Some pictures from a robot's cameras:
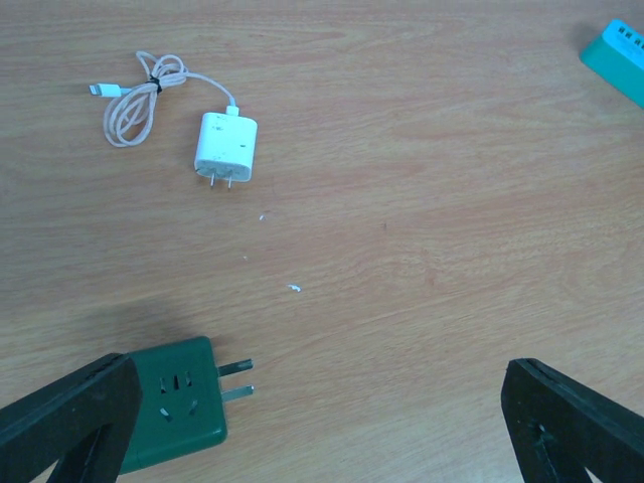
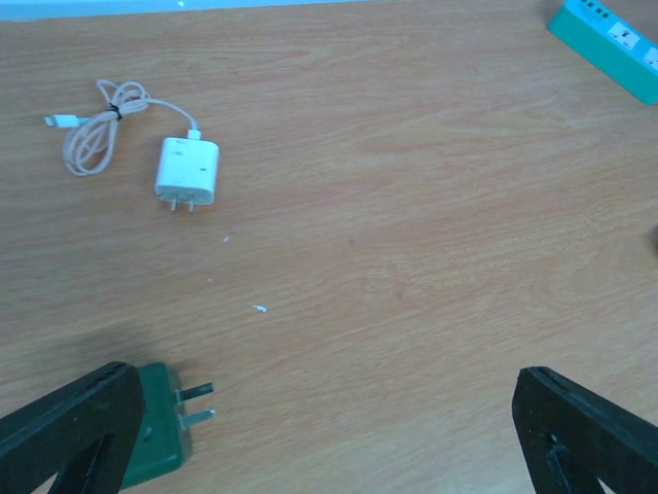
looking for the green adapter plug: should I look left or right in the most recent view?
Left.
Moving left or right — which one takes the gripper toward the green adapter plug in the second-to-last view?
Left.
